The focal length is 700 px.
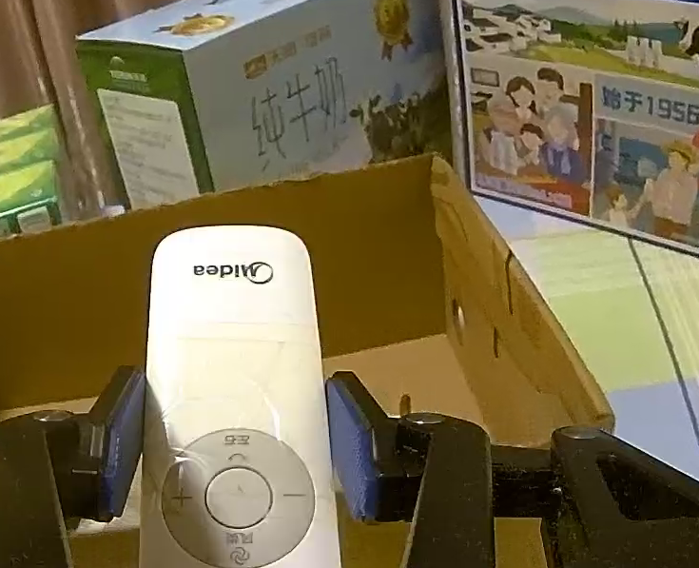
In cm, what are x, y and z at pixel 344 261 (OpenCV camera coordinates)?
(-0.3, -1.3, 41.9)

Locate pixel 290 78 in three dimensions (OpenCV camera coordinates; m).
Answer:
(-0.037, -0.134, 0.453)

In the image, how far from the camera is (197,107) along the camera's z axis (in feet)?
1.318

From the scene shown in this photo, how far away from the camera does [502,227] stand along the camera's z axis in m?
0.567

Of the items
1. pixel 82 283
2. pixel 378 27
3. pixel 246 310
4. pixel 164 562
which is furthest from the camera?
pixel 378 27

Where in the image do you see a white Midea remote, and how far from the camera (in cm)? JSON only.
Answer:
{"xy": [234, 415], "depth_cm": 13.8}

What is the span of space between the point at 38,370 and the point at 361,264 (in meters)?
0.216

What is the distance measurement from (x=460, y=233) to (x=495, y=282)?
49 mm

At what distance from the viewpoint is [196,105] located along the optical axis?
40.1cm

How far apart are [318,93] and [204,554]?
1.315ft

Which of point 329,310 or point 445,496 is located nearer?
point 445,496

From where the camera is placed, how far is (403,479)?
0.331ft

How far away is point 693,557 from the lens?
0.210 ft

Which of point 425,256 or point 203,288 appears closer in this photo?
point 203,288

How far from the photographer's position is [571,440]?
93 mm

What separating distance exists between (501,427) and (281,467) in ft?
0.819

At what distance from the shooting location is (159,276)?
160mm

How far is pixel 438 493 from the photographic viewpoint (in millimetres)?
81
